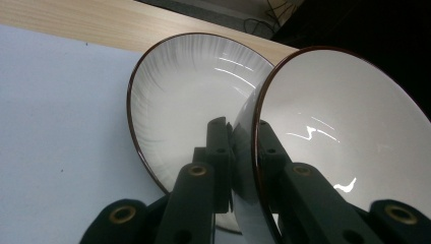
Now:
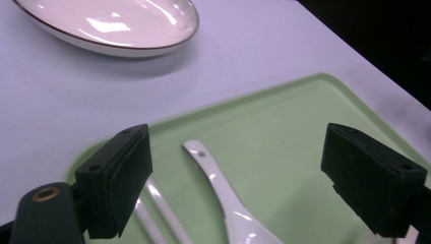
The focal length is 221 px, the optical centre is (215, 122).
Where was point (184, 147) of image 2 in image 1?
out of view
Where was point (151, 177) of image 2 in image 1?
out of view
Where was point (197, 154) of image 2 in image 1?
out of view
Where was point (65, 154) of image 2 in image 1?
out of view
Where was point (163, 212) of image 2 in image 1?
out of view
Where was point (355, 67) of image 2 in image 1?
out of view
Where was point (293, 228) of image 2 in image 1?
out of view
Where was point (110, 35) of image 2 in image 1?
hidden
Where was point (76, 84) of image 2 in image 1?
out of view
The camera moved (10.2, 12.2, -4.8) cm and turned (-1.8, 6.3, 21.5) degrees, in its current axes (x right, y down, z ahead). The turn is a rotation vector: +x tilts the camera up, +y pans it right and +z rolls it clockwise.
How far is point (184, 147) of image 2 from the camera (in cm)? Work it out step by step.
Same point in image 1: out of view, so can't triangulate
Depth ≈ 18.5 cm
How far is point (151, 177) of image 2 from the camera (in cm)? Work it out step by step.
Same point in image 1: out of view, so can't triangulate
Depth ≈ 16.2 cm
